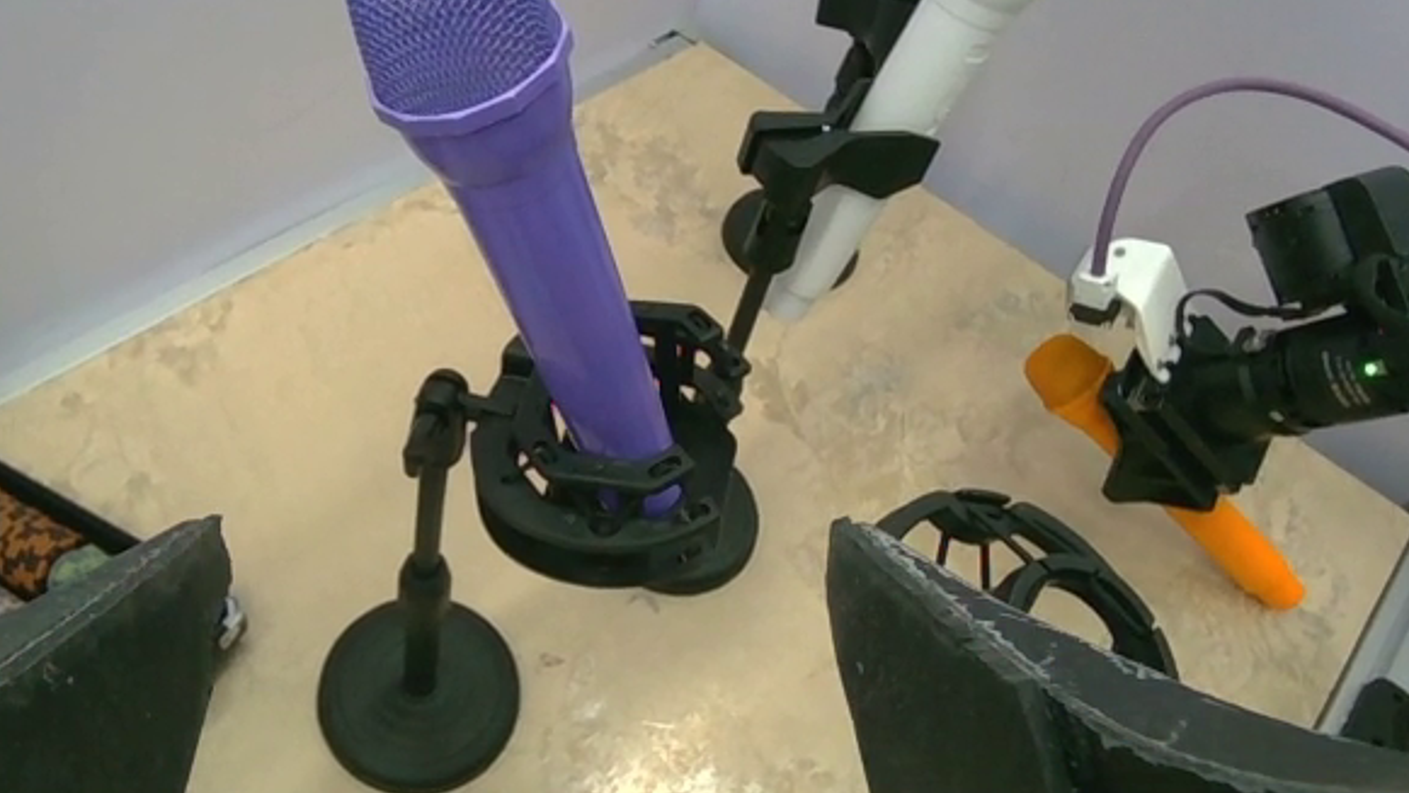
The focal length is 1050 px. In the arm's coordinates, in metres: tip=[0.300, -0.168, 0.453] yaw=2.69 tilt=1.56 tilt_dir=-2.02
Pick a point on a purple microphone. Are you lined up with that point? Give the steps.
Purple microphone: at (461, 32)
Going straight down, the gripper lands: below the image
Gap right in the image ~ -0.019 m
Gap up in the image ~ 0.121 m
Image right, in the arm's axes = (cos(yaw), sin(yaw)) = (cos(2.69), sin(2.69)) = (-0.900, 0.436)
Image up, in the arm's axes = (-sin(yaw), cos(yaw)) = (-0.436, -0.900)
Move = gap right * image right + gap up * image up = -0.019 * (-0.900, 0.436) + 0.121 * (-0.436, -0.900) = (-0.036, -0.117) m
New position = tip + move = (0.300, -0.168) + (-0.036, -0.117) = (0.264, -0.285) m
Distance to move = sqrt((-0.036)**2 + (-0.117)**2) = 0.122 m
Lined up (within 0.02 m)? 0.122 >= 0.02, so no
